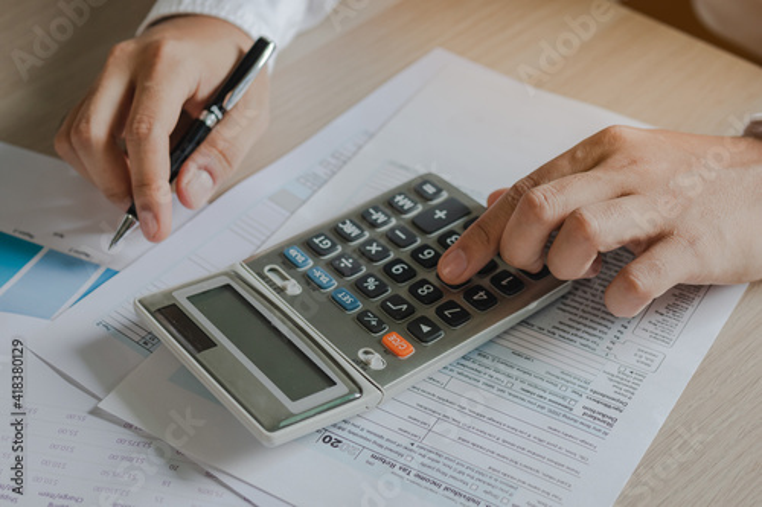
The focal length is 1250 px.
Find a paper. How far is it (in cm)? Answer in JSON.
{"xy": [212, 242], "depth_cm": 61.9}
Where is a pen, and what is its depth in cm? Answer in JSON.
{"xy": [208, 119], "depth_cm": 63.8}
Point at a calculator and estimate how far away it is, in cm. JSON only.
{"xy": [343, 311], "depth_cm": 55.9}
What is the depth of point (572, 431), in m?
0.539
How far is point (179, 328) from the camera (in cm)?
53.9
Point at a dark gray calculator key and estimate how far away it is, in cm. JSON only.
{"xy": [441, 215], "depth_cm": 60.8}
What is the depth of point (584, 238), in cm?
56.6
